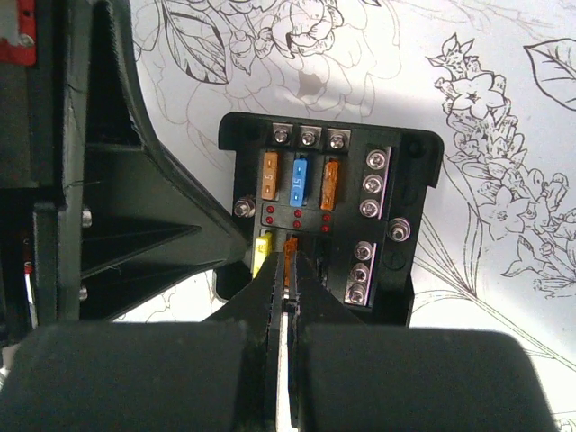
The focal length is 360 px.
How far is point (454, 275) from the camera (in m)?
0.169
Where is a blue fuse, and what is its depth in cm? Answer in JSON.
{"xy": [301, 180], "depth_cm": 14.3}
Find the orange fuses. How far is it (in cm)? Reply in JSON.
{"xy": [270, 175], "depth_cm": 14.8}
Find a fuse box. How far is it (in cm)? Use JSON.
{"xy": [409, 162], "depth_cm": 14.4}
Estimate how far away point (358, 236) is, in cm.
14.9
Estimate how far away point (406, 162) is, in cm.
14.4
